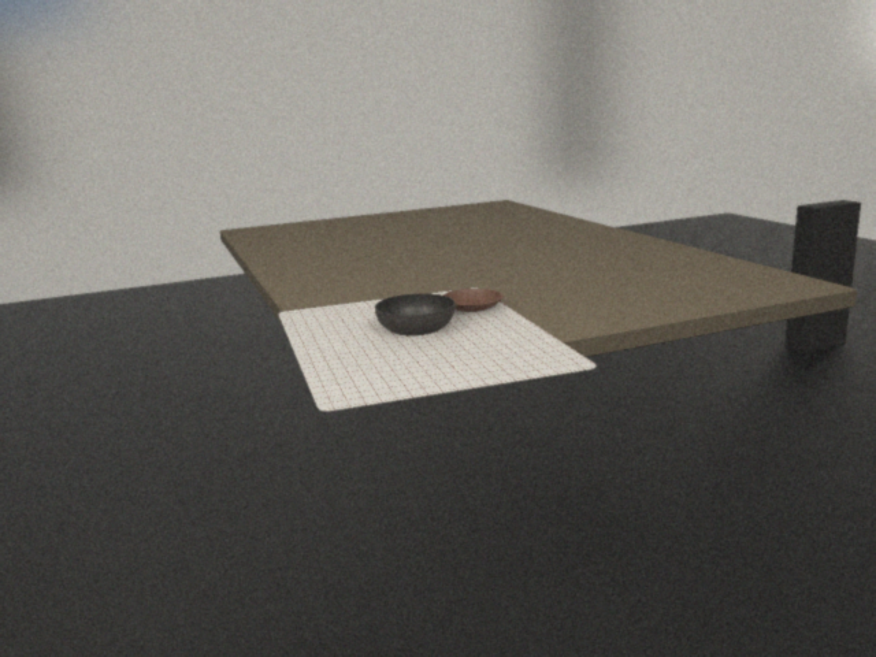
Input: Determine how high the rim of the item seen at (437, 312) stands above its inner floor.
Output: Around 2.9 cm
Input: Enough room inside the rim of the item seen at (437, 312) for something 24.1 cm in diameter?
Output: Nope
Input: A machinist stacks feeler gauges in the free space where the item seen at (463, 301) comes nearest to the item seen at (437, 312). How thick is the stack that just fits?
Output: Around 1.9 cm
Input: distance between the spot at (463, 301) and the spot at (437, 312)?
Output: Around 16.5 cm
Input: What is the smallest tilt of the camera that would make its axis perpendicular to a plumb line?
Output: Around 17 degrees
